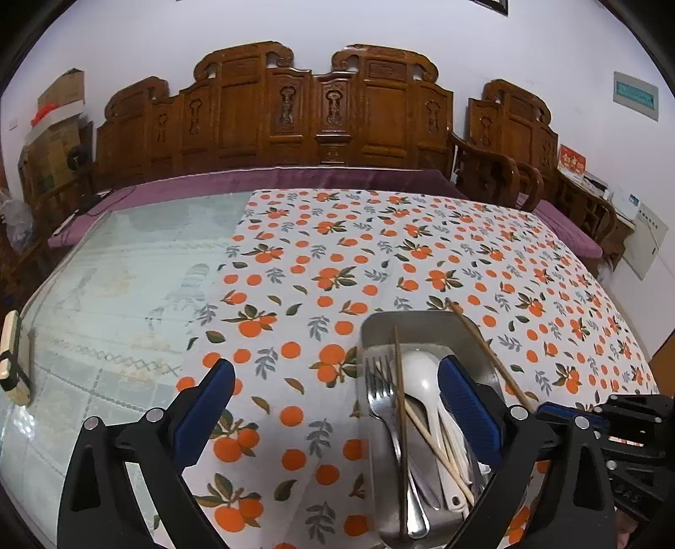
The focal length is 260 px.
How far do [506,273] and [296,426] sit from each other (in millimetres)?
412

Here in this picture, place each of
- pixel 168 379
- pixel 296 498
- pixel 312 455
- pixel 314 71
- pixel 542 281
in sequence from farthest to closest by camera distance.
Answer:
pixel 314 71, pixel 542 281, pixel 168 379, pixel 312 455, pixel 296 498

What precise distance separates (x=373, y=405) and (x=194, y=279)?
0.308 meters

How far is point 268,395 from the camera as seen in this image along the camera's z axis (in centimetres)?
22.9

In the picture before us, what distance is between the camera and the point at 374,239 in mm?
437

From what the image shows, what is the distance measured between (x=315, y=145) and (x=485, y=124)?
0.923 metres

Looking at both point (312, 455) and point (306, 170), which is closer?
point (312, 455)

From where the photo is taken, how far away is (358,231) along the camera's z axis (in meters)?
0.456

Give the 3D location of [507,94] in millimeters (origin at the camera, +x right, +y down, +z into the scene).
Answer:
(940, -1059, 891)

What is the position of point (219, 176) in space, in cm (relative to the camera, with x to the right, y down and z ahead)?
(-53.6, -50.3, 101.8)

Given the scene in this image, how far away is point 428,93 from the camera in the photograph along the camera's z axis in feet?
3.130

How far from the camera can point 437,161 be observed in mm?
1120

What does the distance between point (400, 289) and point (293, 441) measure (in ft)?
0.770

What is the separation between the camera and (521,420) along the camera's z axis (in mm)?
61

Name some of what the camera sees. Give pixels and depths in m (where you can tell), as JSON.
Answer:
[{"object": "fork", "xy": [379, 391], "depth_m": 0.221}, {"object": "steel tray", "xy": [405, 317], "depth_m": 0.250}, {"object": "wooden block", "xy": [13, 359]}, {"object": "dark chopstick", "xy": [400, 406], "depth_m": 0.210}, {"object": "white spoon", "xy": [422, 372], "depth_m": 0.225}]

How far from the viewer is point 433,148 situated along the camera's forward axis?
3.577ft

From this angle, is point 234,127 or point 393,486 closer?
point 393,486

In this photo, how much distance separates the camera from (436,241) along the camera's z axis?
0.449 meters
